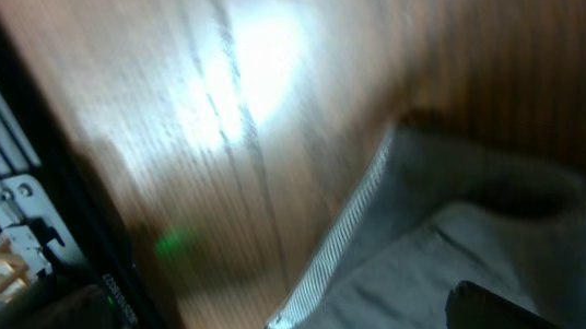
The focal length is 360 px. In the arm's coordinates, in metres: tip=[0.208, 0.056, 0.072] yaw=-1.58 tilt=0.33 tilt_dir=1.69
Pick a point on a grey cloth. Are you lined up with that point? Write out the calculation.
Grey cloth: at (476, 214)
Going straight down, the gripper lands at: (335, 166)
Offset right in the image ≈ 0.061 m
Offset up in the image ≈ -0.007 m
Image right, in the arm's axes = (cos(yaw), sin(yaw)) = (cos(-1.58), sin(-1.58)) = (-0.009, -1.000)
Image up, in the arm's axes = (-sin(yaw), cos(yaw)) = (1.000, -0.009)
Move = offset right × image right + offset up × image up = 0.061 × (-0.009, -1.000) + (-0.007) × (1.000, -0.009) = (-0.008, -0.061) m
New position = tip + move = (0.208, 0.056) + (-0.008, -0.061) = (0.200, -0.005) m
Distance to move = √((-0.008)² + (-0.061)²) = 0.062 m
Lined up (within 0.02 m)? 0.062 ≥ 0.02, so no
